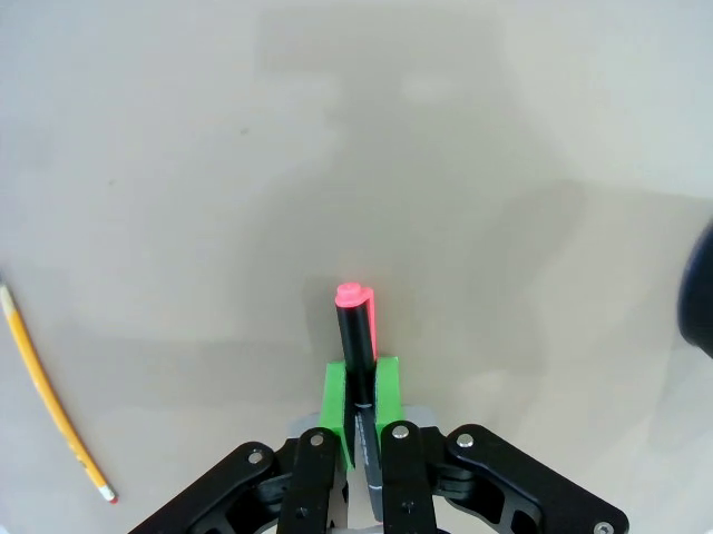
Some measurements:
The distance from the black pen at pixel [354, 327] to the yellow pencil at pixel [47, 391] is 17.6cm.
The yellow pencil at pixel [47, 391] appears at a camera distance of 16.7cm.
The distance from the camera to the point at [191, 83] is 12.2cm.
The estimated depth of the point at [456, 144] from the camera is 13.1cm.
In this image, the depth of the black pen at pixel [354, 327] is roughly 13.7cm.
